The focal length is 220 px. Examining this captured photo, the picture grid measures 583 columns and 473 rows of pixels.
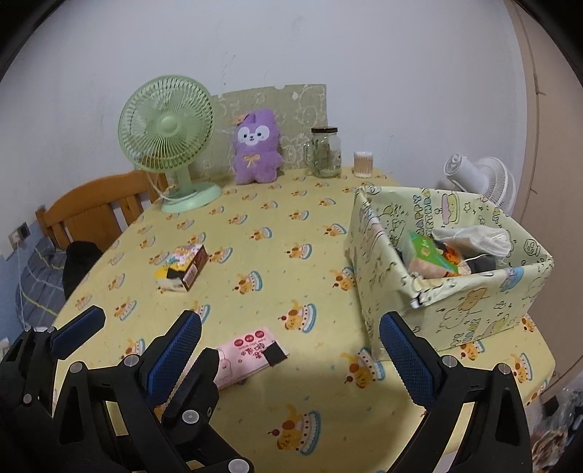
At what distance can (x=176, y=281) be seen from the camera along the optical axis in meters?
0.254

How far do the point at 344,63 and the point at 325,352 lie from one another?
2.440ft

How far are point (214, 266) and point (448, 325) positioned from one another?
11.32 inches

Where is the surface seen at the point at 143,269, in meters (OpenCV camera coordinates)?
(-0.239, 0.031, 0.310)

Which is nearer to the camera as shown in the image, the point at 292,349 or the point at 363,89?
the point at 292,349

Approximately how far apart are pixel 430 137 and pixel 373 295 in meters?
0.776

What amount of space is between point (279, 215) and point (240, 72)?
19.46 inches

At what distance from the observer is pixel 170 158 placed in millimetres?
396

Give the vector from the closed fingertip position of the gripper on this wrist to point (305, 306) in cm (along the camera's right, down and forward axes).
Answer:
(1.5, 2.2, 10.4)

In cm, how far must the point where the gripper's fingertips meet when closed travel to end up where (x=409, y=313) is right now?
7.1

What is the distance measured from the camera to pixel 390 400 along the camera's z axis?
13.7 cm

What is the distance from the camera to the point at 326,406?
0.143 m

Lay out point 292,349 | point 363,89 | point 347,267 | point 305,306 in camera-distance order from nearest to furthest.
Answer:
1. point 292,349
2. point 305,306
3. point 347,267
4. point 363,89

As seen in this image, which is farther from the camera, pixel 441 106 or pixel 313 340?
pixel 441 106

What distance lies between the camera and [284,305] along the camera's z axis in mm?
237

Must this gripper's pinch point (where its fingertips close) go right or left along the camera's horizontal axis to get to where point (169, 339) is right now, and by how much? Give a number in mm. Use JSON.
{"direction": "left", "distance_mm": 53}

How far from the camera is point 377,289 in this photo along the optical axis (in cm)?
15.2

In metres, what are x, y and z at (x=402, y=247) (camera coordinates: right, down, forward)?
(0.120, -0.003, 0.218)

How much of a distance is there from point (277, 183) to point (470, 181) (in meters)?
0.617

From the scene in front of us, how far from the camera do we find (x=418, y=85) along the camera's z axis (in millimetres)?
510

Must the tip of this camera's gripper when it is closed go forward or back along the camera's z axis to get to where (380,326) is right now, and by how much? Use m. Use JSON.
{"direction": "back", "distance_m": 0.022}

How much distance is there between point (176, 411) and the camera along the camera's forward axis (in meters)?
0.061

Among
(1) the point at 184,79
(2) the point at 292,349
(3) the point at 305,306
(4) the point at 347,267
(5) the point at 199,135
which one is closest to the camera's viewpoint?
(2) the point at 292,349

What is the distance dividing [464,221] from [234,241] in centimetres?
34.8

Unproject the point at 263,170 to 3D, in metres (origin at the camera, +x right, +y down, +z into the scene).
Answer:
(-0.070, -0.216, 0.574)

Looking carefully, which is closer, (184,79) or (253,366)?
(253,366)

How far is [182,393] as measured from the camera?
7.0 centimetres
